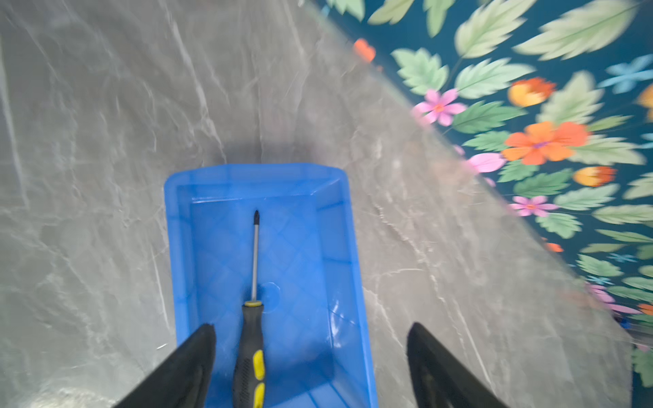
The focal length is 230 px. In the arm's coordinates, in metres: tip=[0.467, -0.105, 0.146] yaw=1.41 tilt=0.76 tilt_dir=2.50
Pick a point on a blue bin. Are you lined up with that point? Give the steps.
Blue bin: at (349, 247)
Spot straight below the gripper: (257, 291)
Offset right in the picture ~ 0.063 m
Offset up in the picture ~ 0.036 m
Picture right, in the arm's axes = (cos(yaw), sin(yaw)) = (cos(1.41), sin(1.41)) = (0.160, 0.987)
Picture up, in the arm's axes = (-sin(yaw), cos(yaw)) = (-0.987, 0.160)
Move = offset right * picture right + offset up * picture up = 0.063 * (0.160, 0.987) + 0.036 * (-0.987, 0.160) = (-0.025, 0.068) m
Goal = tip + move = (0.467, -0.105) + (-0.025, 0.068) = (0.442, -0.037) m
Length of the move = sqrt((-0.025)**2 + 0.068**2) = 0.072 m
Lined up (within 0.02 m)? 0.072 >= 0.02, so no
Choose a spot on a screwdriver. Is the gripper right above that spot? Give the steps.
Screwdriver: at (251, 339)
Spot straight below the gripper: (257, 291)
Offset right in the picture ~ -0.004 m
Offset up in the picture ~ -0.035 m
Picture right, in the arm's axes = (cos(yaw), sin(yaw)) = (cos(1.41), sin(1.41)) = (0.160, 0.987)
Picture up, in the arm's axes = (-sin(yaw), cos(yaw)) = (-0.987, 0.160)
Move = offset right * picture right + offset up * picture up = -0.004 * (0.160, 0.987) + (-0.035) * (-0.987, 0.160) = (0.034, -0.010) m
Goal = tip + move = (0.467, -0.105) + (0.034, -0.010) = (0.501, -0.115) m
Length of the move = sqrt(0.034**2 + (-0.010)**2) = 0.035 m
Lined up (within 0.02 m)? 0.035 >= 0.02, so no
